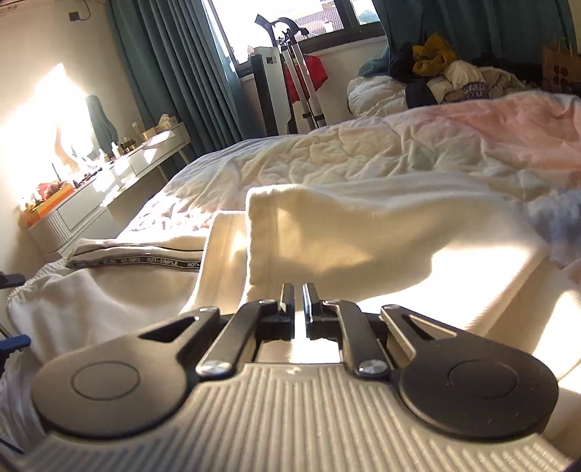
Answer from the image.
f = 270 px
Distance from pixel (101, 88) to the rumpled pastel duvet at pixel (363, 153)?
1: 97.5 cm
2: 194.0 cm
Answer:
2: 194.0 cm
How far from the camera would you say pixel (151, 268) is?
1: 30.0 cm
2: 20.8 cm
Answer:
1: 30.0 cm
Depth-wise, the rumpled pastel duvet at pixel (363, 153) or the folded metal stand at pixel (298, 73): which comes first?
1: the folded metal stand
2: the rumpled pastel duvet
Answer:
2: the rumpled pastel duvet
Which is nearer in depth, pixel (218, 233) or pixel (490, 144)?
1: pixel (218, 233)
2: pixel (490, 144)
Answer:
1: pixel (218, 233)
Are the camera and pixel (321, 153) separated by more than 100 cm?
1: No
2: Yes
Answer:
1: No
How much distance separates the camera from pixel (117, 214)?
1: 107.0 cm
2: 213.2 cm
3: 300.9 cm
4: 151.1 cm
Answer:
4: 151.1 cm
Depth reading at pixel (101, 88)?
1: 136.4 cm
2: 199.5 cm
Answer:
1: 136.4 cm
